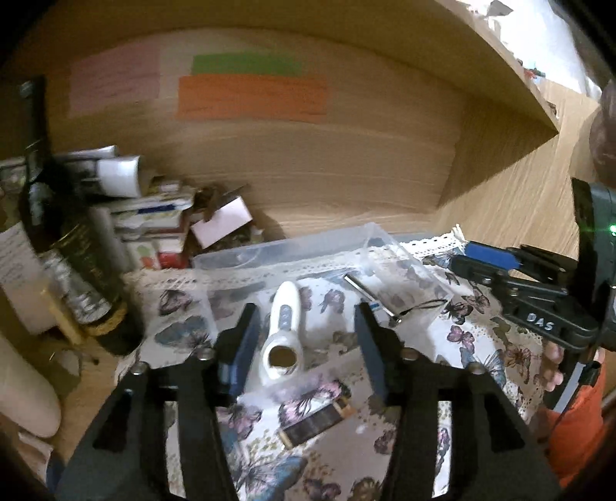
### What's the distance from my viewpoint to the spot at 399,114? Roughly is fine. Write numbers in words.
Three hundred thirty-two millimetres

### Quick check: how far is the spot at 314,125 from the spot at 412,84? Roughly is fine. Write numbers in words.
One hundred ninety-three millimetres

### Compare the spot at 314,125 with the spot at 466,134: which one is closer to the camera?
The spot at 314,125

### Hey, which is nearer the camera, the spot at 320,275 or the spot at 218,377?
The spot at 218,377

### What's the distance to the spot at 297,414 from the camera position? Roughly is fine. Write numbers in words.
One hundred eighty-four millimetres

